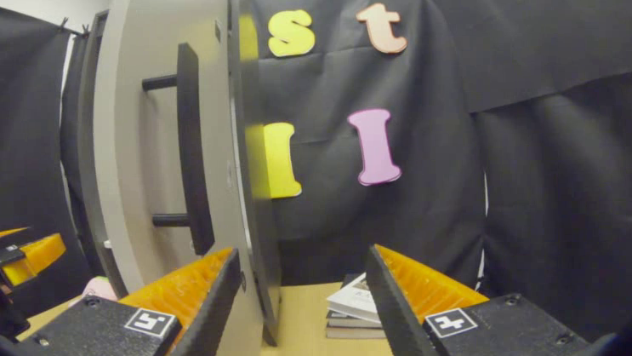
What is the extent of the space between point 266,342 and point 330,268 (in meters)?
0.44

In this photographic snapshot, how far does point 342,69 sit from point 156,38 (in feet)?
2.86

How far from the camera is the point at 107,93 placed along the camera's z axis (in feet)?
0.32

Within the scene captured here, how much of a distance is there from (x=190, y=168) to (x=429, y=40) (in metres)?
1.10

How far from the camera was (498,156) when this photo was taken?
0.76 metres

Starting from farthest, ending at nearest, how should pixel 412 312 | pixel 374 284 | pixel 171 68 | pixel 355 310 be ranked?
pixel 355 310
pixel 171 68
pixel 374 284
pixel 412 312

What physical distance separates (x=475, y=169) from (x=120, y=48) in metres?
1.02

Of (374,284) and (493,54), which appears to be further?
(493,54)

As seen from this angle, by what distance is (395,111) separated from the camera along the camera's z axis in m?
0.89

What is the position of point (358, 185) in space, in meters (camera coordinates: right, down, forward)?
(0.144, 0.029, 0.912)

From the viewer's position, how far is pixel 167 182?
0.534 ft

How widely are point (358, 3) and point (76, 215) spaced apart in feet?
4.96

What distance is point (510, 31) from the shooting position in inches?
22.39

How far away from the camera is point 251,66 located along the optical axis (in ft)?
1.81

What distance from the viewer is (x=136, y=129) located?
0.12 metres

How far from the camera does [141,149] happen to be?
0.13 m

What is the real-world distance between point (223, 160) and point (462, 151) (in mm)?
831

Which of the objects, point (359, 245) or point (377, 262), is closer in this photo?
point (377, 262)

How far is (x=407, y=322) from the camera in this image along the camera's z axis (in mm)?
83

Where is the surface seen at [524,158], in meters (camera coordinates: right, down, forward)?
(0.642, -0.042, 0.657)

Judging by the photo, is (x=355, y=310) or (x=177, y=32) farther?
(x=355, y=310)

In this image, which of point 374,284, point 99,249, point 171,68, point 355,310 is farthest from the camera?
point 355,310

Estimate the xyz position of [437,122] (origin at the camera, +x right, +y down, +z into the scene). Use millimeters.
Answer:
(436, -213, 879)
